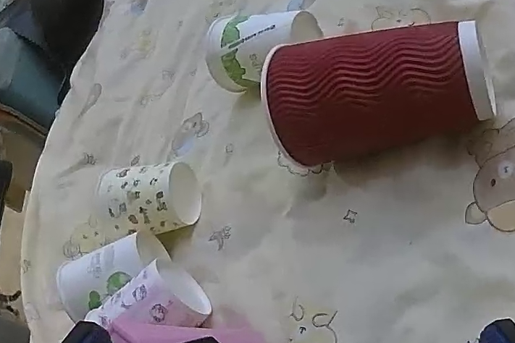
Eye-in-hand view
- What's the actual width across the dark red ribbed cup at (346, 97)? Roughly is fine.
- About 7 cm.
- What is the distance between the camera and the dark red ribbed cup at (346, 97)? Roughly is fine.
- About 25 cm.
